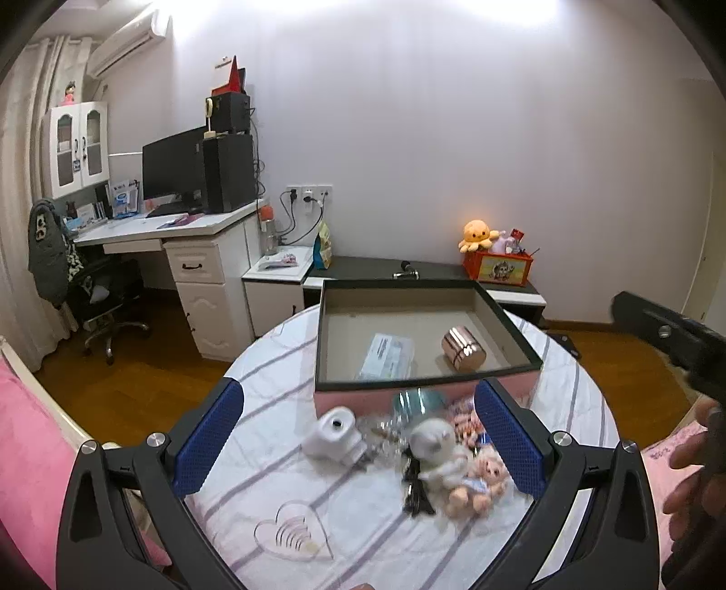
Which is nearer to us in this shot, the spot at pixel (383, 284) or the spot at pixel (268, 81)?
=> spot at pixel (383, 284)
Which is nearer to us in this shot, the spot at pixel (303, 353) or the spot at pixel (240, 279)?
=> spot at pixel (303, 353)
Which is nearer to us in this shot, the spot at pixel (439, 87) or the spot at pixel (411, 423)?
=> spot at pixel (411, 423)
Camera-to-spot at pixel (449, 78) range? [cm] Leave out the unit.
=> 101.5
